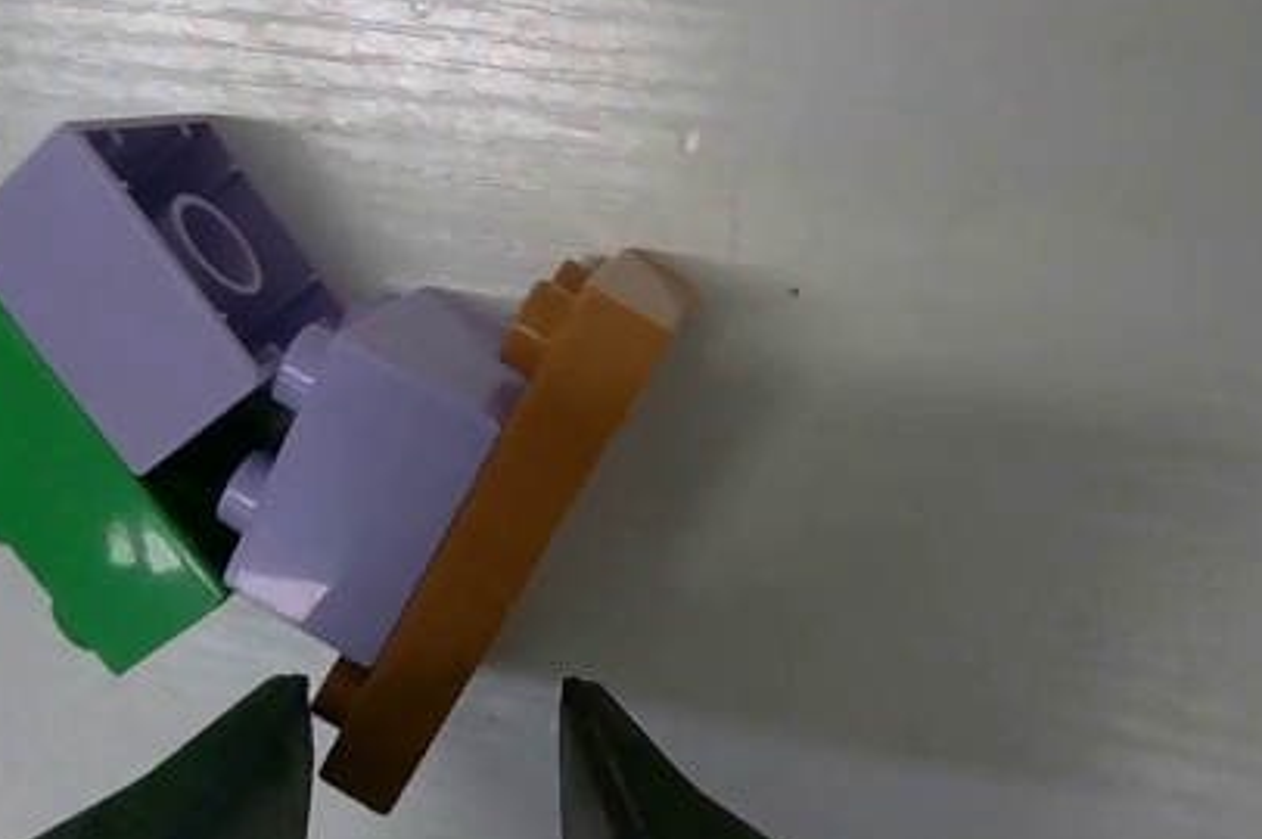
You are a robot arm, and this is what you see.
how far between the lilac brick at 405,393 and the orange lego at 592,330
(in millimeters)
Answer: 19mm
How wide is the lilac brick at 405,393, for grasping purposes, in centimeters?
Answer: 1.9cm
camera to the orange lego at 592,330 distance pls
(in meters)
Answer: 0.113m
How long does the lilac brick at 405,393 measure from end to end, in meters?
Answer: 0.040m
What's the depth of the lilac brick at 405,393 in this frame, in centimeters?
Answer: 11.9cm
